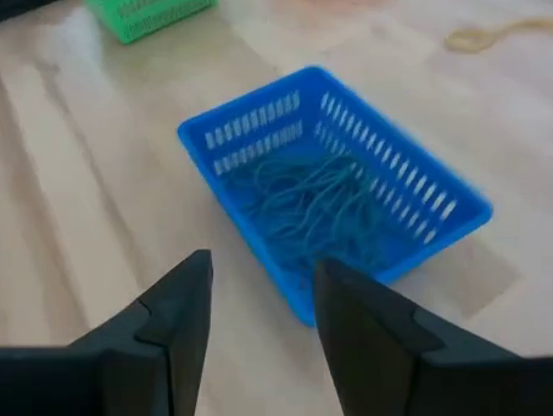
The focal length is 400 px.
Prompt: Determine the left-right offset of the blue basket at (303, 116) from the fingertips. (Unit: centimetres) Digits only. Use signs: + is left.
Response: -4.6

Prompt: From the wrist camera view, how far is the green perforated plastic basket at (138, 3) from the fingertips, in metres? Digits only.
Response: 0.375

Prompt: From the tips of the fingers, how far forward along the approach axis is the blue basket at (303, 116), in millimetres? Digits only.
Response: 202

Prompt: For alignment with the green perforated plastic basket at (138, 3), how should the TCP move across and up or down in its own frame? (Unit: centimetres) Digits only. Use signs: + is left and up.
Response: 10.2, 10.0

